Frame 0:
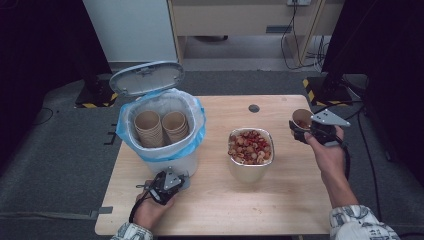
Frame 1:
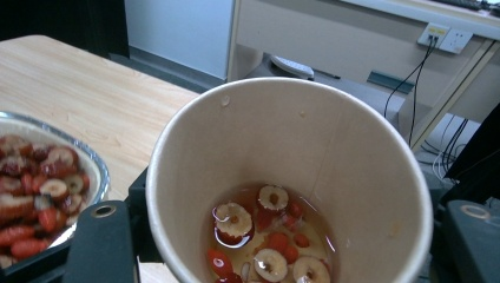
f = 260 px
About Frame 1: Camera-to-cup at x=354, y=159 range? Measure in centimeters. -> 9.5
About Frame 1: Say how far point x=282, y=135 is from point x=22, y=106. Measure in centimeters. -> 44.9
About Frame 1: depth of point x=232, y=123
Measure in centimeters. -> 10.6
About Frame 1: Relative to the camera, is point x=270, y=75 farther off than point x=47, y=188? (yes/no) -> Yes
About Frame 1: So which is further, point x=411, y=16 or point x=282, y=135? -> point x=411, y=16
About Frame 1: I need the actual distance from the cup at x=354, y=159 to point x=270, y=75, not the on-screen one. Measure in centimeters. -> 196.1
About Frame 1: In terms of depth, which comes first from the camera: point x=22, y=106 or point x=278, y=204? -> point x=278, y=204
